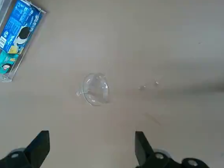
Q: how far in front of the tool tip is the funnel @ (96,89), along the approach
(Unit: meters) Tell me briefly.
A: Measured along the approach axis, the fingertips are short of the funnel @ (96,89) by 0.413 m.
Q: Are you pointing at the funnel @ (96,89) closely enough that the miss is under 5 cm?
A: yes
